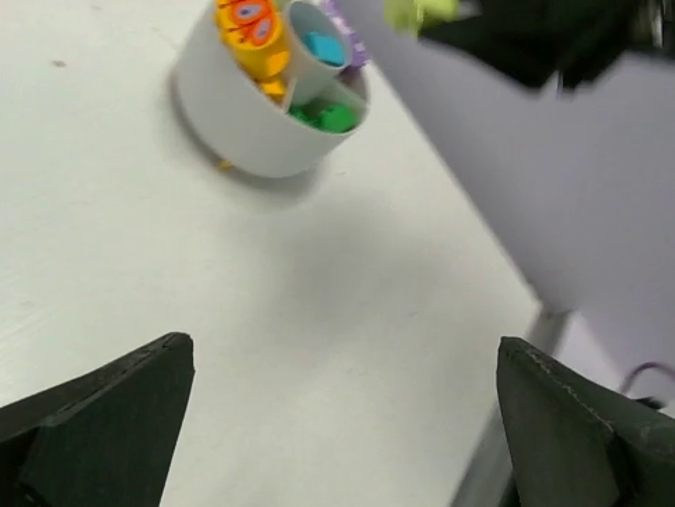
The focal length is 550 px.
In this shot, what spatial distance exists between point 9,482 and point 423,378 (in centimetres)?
48.3

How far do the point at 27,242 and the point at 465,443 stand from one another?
417 mm

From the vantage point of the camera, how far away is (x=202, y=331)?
1.311 feet

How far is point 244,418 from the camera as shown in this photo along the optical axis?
15.42 inches

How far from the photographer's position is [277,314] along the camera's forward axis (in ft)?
1.474

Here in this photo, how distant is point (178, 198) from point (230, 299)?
88mm

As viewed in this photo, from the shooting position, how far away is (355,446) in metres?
0.444

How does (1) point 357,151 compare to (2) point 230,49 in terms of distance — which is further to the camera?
(1) point 357,151

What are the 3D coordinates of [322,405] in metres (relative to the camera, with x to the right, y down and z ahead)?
(-0.012, 0.123, 0.440)

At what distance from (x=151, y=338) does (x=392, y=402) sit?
22.5 cm

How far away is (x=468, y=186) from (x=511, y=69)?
46.8 centimetres

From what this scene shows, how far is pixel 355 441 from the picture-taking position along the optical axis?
44.5 centimetres

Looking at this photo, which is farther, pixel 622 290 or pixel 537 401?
pixel 622 290

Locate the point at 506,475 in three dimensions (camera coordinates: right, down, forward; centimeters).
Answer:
(17.3, 22.7, 54.2)

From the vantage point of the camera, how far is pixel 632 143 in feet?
2.146

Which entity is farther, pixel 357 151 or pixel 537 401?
pixel 357 151

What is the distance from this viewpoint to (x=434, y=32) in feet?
1.029

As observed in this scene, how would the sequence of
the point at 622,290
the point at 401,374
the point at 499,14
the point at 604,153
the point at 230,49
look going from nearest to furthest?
the point at 499,14, the point at 230,49, the point at 401,374, the point at 604,153, the point at 622,290

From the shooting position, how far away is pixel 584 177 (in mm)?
698

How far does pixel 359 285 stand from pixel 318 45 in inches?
8.46

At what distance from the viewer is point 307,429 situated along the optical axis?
16.58 inches

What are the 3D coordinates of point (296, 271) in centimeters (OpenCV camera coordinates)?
(-3.5, 1.6, 48.1)

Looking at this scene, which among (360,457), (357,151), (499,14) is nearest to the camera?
(499,14)
